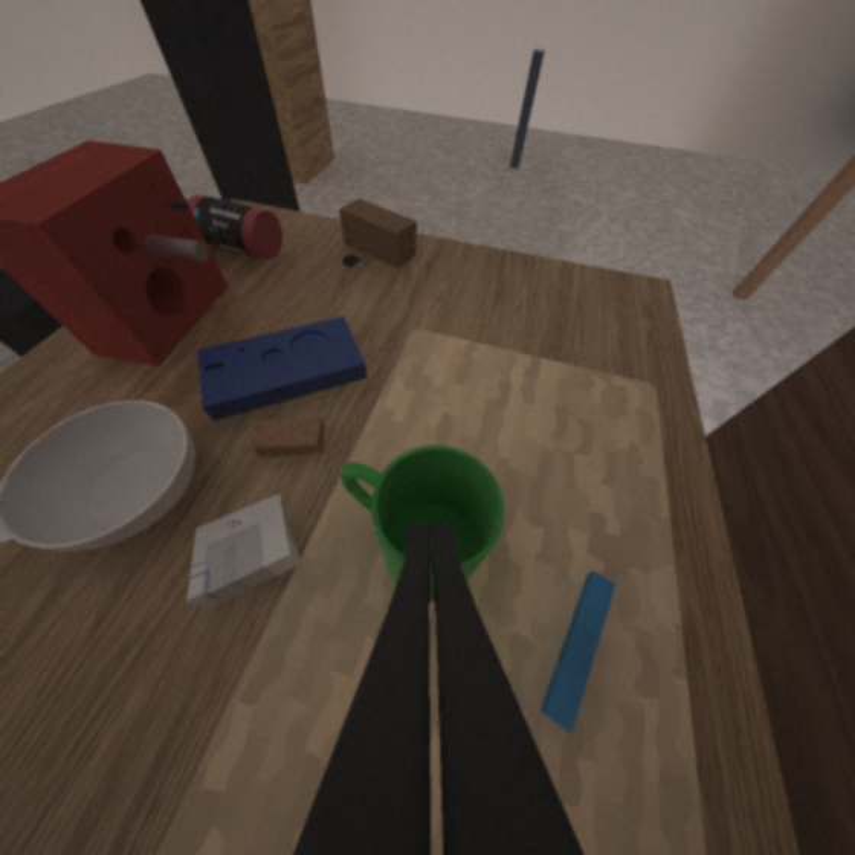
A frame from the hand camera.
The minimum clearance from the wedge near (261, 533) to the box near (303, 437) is 4 cm.
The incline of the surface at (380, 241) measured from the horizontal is 90 deg.
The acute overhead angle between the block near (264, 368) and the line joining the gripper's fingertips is 22 deg.
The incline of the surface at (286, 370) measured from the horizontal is 1 deg.
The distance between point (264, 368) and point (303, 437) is 9 cm.
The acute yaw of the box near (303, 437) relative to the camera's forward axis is 81 deg.
